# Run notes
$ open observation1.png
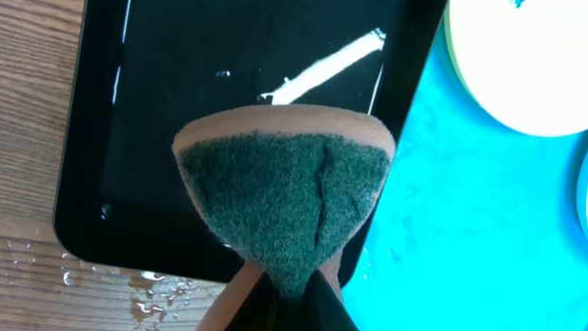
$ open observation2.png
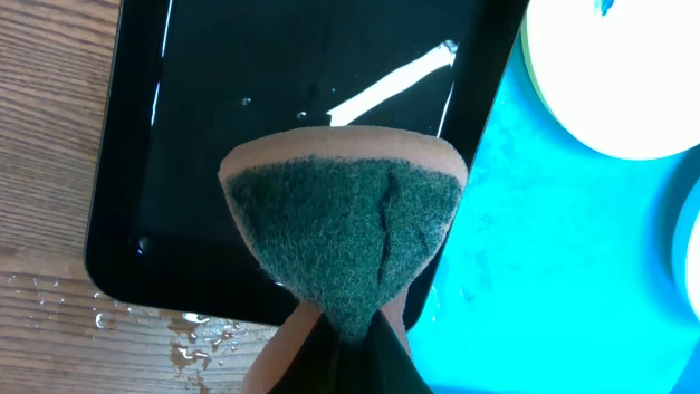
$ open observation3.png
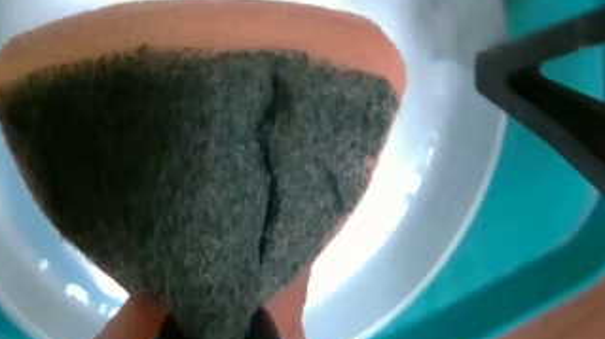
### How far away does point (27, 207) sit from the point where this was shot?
18.6 centimeters

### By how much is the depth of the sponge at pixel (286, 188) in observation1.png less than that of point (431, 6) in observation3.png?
15.4 centimeters

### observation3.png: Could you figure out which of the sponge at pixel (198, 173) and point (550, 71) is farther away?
point (550, 71)

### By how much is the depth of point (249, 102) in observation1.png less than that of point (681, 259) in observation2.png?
5.7 centimeters

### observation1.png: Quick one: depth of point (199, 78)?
21.2 centimeters

